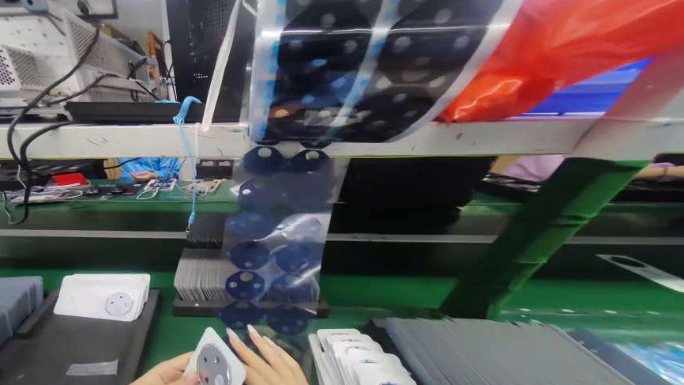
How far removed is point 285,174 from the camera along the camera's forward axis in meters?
0.316

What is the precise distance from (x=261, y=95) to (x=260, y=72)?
0.67 inches

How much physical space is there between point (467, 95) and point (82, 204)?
1.238m

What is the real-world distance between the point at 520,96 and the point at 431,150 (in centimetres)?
9.3

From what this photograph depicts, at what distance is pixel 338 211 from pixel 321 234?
86.3cm

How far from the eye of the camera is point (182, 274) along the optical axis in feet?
1.376

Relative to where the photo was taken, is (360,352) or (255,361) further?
(360,352)

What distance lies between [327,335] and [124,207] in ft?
3.189

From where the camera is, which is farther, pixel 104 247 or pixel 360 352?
pixel 104 247

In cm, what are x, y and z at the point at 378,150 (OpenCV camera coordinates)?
(3.9, -6.9, 38.6)

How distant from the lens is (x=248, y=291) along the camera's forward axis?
0.290 meters

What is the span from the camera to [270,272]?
11.94 inches

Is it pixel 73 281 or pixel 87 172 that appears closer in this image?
pixel 73 281

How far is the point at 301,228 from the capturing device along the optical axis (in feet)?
1.053

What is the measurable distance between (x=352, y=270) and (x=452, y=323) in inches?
18.29

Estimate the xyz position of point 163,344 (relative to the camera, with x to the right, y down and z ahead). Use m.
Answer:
(-0.272, 0.346, 0.328)

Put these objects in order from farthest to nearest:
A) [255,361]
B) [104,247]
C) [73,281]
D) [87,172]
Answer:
[87,172]
[104,247]
[73,281]
[255,361]

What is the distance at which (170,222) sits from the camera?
104.6cm

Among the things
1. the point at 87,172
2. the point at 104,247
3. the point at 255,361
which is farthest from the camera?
the point at 87,172

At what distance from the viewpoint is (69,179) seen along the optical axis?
2.773ft

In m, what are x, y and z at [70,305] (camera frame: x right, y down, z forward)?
(-0.487, 0.292, 0.305)

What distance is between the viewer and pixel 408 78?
0.198 m

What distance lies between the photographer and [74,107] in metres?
0.266
